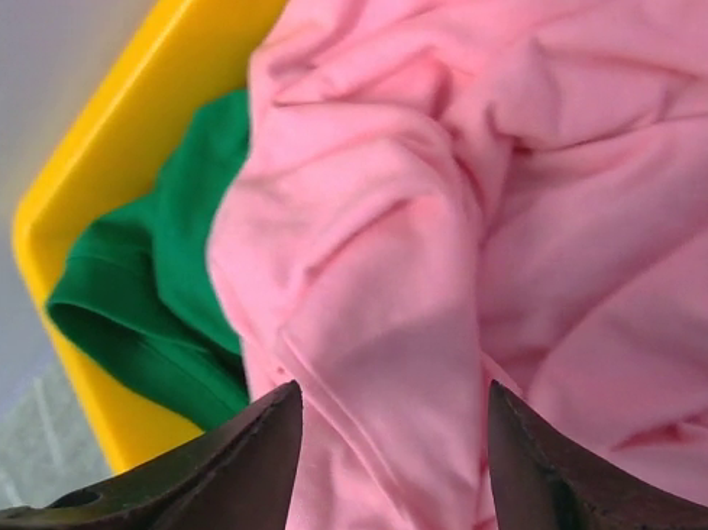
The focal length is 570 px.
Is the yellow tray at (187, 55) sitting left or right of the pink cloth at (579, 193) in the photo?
left
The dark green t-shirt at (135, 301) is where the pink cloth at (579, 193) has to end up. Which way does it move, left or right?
left
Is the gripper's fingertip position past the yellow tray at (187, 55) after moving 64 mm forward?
no
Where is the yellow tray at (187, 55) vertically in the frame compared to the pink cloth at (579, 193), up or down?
up
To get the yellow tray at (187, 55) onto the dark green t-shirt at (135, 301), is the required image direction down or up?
down
